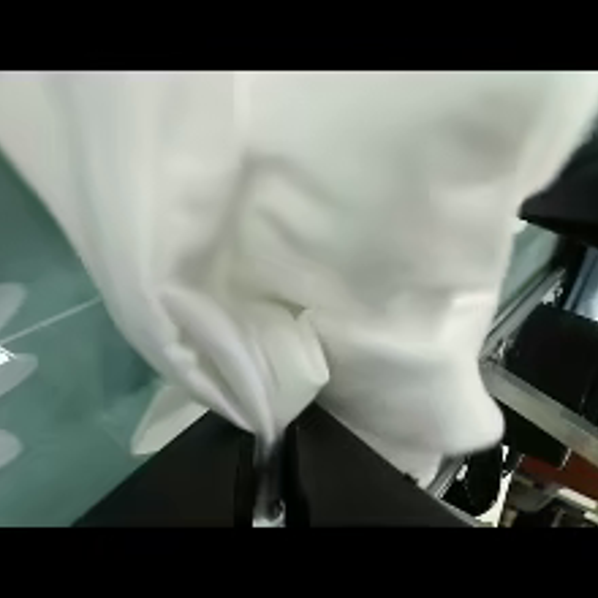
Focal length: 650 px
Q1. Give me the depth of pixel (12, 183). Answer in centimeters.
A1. 15.7cm

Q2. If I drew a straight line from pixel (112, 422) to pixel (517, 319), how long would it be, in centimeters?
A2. 47.2cm

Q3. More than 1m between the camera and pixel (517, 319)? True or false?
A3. False

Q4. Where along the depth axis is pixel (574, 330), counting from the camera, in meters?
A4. 0.615m

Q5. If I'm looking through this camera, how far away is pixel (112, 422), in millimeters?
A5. 217mm

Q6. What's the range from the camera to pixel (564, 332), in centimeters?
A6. 61.4cm

